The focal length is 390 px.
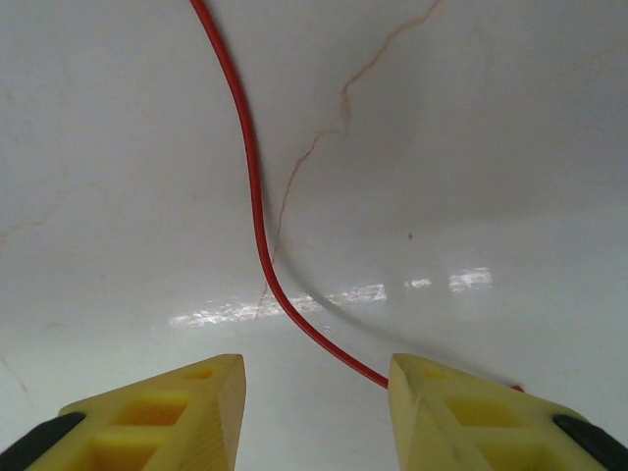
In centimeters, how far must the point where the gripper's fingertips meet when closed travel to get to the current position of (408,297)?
5.1

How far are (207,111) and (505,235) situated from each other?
0.100 meters

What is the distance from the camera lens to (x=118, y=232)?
0.452 feet

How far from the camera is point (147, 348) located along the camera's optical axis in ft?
0.515

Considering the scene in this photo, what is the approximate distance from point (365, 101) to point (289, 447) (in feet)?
0.477

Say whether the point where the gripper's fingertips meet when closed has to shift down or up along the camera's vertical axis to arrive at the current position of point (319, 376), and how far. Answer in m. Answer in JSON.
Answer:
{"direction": "down", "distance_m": 0.021}

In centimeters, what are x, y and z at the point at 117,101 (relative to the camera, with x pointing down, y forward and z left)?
(-4.2, 12.0, 6.1)

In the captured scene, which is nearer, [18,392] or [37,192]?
[37,192]

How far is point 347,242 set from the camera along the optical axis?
127mm

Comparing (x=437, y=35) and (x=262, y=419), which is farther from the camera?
(x=262, y=419)

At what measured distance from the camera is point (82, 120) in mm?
123

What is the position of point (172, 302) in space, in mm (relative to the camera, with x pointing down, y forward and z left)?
(26, 146, 53)

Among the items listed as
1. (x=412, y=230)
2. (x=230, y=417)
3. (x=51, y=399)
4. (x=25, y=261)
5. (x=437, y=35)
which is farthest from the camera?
(x=51, y=399)

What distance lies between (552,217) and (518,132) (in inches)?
1.12

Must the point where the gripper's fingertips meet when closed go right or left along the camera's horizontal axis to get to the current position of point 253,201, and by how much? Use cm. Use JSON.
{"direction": "left", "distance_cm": 2.0}

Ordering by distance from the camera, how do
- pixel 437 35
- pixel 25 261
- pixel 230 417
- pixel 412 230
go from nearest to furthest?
1. pixel 230 417
2. pixel 437 35
3. pixel 412 230
4. pixel 25 261

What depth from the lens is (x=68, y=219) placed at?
5.45 inches

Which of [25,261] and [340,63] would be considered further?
[25,261]

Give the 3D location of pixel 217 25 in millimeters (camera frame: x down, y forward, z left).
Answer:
(-59, 108, 27)

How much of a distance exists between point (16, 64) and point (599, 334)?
208mm

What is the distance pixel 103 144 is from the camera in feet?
0.413

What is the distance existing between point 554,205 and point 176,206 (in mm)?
120

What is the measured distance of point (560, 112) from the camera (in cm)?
10.4

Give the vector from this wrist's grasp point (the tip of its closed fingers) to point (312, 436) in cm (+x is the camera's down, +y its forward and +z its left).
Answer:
(5.2, 6.9, 0.1)

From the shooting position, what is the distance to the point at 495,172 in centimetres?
11.3

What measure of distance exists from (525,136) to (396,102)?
3.8 cm

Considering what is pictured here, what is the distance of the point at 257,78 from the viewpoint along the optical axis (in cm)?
11.2
